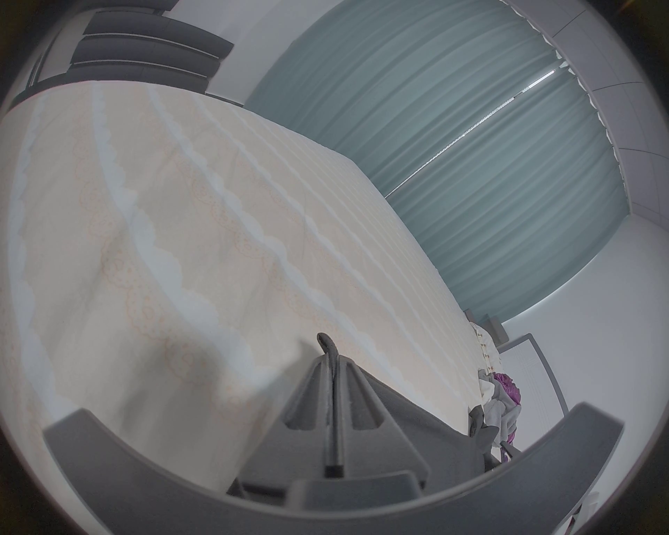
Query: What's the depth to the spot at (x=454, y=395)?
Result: 25.0 centimetres
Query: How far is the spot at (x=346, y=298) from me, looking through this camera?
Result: 17.5 centimetres
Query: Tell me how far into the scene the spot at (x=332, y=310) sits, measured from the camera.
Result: 15.1 centimetres
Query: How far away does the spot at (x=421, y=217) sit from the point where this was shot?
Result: 125.4 centimetres
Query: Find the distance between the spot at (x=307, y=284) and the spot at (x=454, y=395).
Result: 34.3 centimetres
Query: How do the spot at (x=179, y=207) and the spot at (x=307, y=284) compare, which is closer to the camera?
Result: the spot at (x=179, y=207)
